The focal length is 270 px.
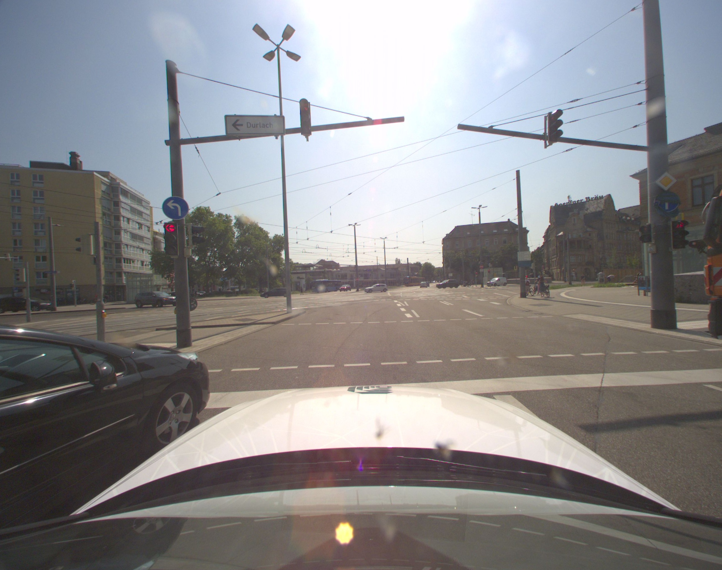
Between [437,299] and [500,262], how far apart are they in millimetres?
62701

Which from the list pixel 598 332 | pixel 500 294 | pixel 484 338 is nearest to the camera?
pixel 484 338

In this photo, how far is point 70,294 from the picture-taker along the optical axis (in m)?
46.3

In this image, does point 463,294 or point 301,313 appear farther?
point 463,294

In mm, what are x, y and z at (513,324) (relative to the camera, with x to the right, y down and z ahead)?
(5290, 1468, 9694)

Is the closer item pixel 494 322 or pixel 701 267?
pixel 701 267

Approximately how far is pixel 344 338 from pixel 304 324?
11.9 ft

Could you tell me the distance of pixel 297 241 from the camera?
2461 cm

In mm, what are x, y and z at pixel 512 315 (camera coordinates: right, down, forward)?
(6690, 1445, 12327)

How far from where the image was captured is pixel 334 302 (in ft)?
79.5

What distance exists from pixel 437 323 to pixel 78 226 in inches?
2549

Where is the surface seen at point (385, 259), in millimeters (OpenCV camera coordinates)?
(5446, -6728, 77104)

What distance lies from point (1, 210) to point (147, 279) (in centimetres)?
2967

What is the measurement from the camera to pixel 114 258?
2047 inches

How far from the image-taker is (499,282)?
55101mm

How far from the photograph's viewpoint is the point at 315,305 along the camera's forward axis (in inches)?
827

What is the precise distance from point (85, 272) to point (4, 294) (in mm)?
11076

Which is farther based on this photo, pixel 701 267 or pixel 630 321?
pixel 630 321

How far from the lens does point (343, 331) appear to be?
8978 mm

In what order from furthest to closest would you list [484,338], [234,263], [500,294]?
[234,263], [500,294], [484,338]

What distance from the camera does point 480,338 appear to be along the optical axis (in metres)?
7.35

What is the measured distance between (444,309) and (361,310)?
4.83 metres

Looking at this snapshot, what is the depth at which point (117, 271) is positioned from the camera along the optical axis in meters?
51.8
